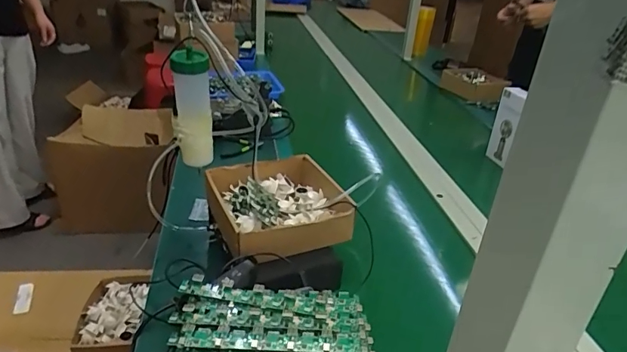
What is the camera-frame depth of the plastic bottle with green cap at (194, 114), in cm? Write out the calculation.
Edges: (188, 47), (195, 167)
Actual size parallel to the image plane ≈ 19.9 cm
Size in the image = sqrt((195 - 188)^2 + (167 - 47)^2) = 120 px
Focal length ≈ 450 px
Distance = focal length * actual size / size in the image = 450 * 19.9 / 120 = 74.6 cm
